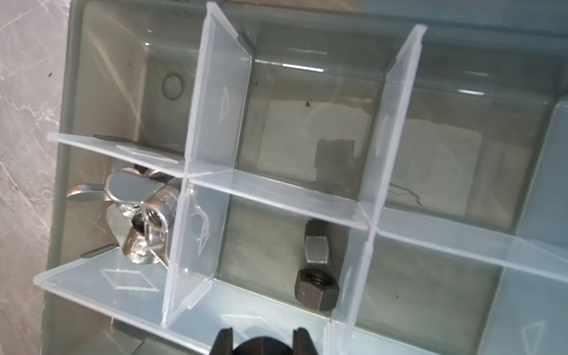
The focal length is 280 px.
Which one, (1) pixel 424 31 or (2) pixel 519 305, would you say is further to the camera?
(2) pixel 519 305

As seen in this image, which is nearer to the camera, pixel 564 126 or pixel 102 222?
pixel 564 126

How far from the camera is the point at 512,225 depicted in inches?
5.54

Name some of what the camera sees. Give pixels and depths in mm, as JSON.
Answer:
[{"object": "diamond", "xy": [129, 280], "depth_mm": 141}, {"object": "triangle", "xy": [225, 105], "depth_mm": 131}, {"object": "dark grey plastic organiser case", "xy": [65, 202], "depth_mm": 133}]

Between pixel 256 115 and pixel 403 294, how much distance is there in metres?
0.121

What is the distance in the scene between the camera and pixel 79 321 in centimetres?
15.7

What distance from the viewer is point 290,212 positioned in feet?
0.518

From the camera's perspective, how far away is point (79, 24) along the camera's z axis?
0.126m

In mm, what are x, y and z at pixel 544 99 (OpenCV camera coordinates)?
(116, -33, 134)

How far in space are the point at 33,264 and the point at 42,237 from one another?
0.023 m

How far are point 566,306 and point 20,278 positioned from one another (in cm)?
32.2

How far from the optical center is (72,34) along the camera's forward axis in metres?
0.125

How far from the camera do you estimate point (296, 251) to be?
0.159 metres

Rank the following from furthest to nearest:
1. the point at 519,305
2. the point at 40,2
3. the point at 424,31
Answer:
the point at 40,2, the point at 519,305, the point at 424,31

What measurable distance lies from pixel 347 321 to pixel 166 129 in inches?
5.56

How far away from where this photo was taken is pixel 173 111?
0.550 ft

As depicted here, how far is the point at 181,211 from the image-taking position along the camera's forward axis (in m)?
0.109

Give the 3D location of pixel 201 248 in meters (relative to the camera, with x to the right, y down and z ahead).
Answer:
(-0.042, 0.033, 0.135)
